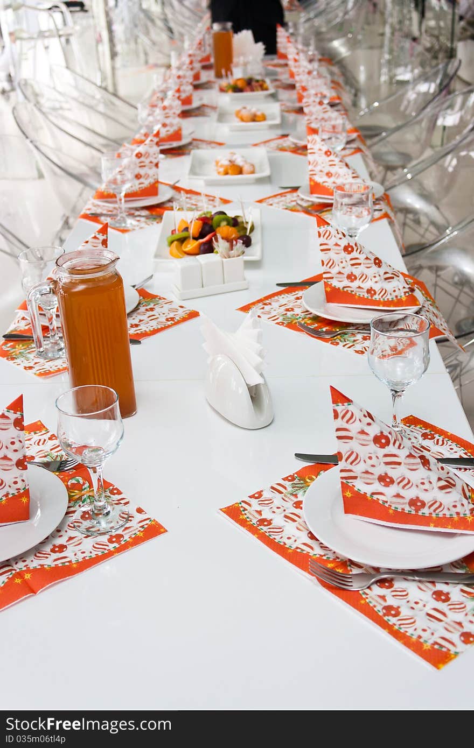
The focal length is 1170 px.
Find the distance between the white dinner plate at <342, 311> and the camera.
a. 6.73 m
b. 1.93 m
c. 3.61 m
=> b
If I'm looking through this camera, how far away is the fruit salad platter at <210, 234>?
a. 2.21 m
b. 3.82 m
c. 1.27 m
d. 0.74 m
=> a
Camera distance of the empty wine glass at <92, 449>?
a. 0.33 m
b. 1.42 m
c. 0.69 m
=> b
